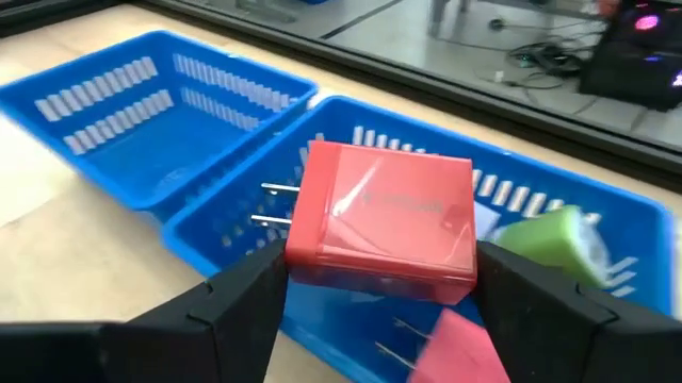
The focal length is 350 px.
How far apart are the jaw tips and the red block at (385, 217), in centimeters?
1.6 centimetres
